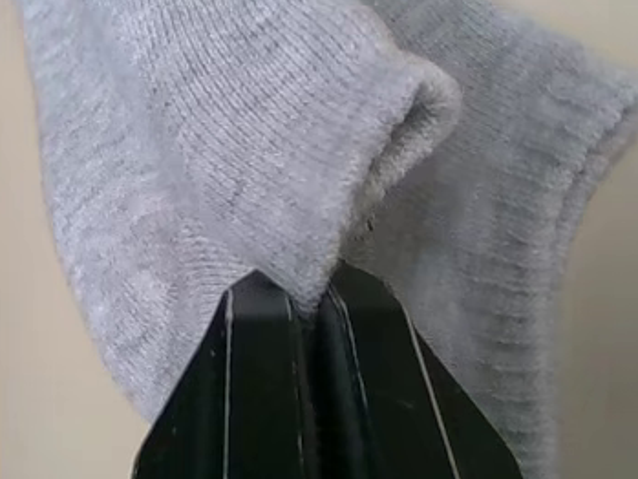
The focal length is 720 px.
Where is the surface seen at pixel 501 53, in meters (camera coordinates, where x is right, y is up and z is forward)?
(0.028, 0.028, 0.111)

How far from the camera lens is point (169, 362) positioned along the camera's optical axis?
115 millimetres

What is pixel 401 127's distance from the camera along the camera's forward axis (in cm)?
9.0

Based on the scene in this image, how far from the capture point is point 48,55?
0.161 metres

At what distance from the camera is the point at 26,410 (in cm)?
18.3

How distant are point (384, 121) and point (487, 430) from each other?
0.123 feet

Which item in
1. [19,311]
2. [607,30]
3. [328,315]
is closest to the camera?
[328,315]

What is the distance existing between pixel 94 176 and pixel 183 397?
0.271 ft

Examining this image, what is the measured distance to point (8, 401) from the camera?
187 mm

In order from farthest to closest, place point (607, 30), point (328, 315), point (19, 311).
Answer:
point (19, 311), point (607, 30), point (328, 315)

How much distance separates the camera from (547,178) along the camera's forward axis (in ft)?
0.326

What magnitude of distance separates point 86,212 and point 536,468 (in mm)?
91

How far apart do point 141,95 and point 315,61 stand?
0.032 meters

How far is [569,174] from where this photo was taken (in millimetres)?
100

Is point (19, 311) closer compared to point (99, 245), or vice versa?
point (99, 245)

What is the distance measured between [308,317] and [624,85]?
60mm

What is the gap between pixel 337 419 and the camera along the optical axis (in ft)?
0.225

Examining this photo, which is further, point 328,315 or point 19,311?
point 19,311

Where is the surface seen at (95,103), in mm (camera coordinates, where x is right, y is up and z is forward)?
(-45, 27, 141)

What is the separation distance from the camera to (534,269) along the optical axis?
3.91 inches

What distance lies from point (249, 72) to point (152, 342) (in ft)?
0.162

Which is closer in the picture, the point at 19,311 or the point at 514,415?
the point at 514,415

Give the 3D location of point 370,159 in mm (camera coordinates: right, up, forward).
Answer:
(6, 10, 86)
